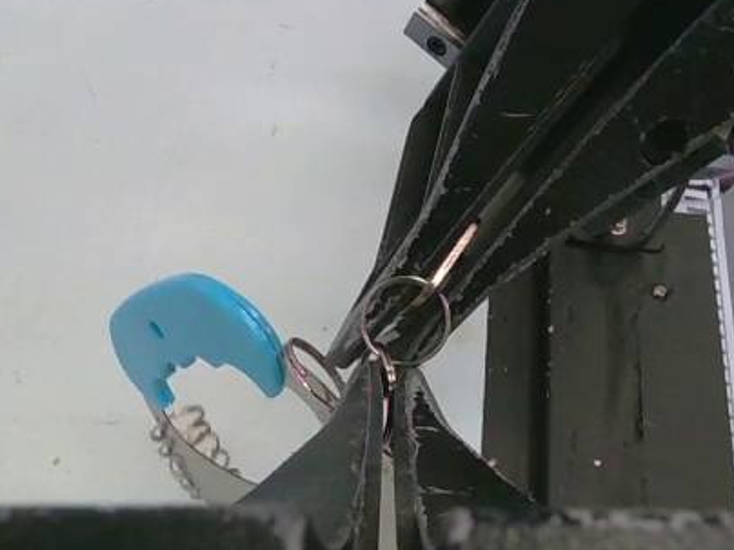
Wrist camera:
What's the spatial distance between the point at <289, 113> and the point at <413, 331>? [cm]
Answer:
42.0 cm
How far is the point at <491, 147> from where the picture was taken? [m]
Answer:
0.138 m
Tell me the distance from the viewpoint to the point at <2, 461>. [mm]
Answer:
412 mm
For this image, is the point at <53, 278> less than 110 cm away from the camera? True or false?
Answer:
true
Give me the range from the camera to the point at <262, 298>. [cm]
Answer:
46.9 cm
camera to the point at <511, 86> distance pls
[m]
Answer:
0.132 m
